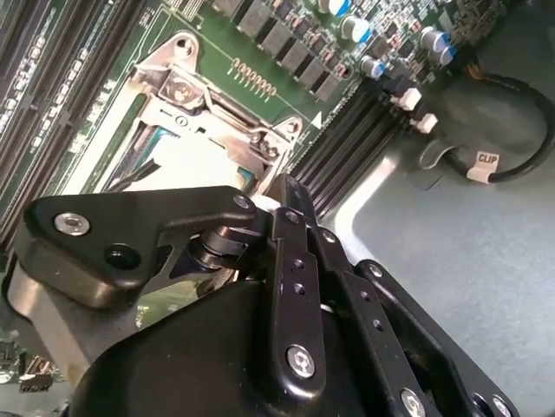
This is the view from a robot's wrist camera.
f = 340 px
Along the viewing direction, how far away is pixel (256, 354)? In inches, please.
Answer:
2.6 inches
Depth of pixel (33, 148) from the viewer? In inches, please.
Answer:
4.4 inches
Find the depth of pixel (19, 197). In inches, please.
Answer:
4.7 inches
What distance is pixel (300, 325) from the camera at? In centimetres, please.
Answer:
7.1 centimetres
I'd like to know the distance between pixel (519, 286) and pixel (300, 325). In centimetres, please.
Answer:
11.0 centimetres
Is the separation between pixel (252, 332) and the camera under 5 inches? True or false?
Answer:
true
